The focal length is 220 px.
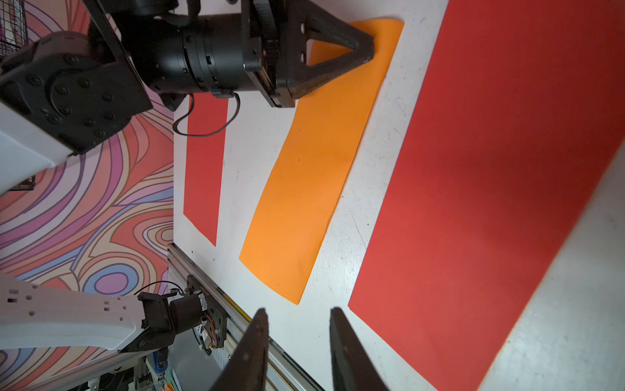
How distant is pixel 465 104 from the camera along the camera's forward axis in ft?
0.518

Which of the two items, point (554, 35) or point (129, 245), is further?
point (129, 245)

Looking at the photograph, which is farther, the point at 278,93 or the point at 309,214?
the point at 309,214

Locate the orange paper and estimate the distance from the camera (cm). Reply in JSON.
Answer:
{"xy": [314, 162], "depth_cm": 26.0}

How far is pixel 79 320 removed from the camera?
0.983 feet

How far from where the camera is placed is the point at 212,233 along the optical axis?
46.6cm

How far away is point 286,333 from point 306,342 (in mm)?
38

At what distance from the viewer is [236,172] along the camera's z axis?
0.390 metres

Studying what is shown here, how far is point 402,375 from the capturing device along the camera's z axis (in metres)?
0.193

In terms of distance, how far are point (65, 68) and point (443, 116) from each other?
0.274 metres

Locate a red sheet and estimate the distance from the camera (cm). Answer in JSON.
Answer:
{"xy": [490, 170], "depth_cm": 14.9}

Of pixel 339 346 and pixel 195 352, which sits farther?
pixel 195 352

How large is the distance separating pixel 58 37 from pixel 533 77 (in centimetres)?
32.2

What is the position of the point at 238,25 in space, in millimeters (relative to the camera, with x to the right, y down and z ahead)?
(-53, -130, 180)

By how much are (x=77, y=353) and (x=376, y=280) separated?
0.829m

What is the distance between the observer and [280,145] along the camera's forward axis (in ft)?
1.003

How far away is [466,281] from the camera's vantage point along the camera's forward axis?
0.523 feet

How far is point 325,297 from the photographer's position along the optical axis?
0.253 m

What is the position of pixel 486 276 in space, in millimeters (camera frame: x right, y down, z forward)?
(128, 53, 151)
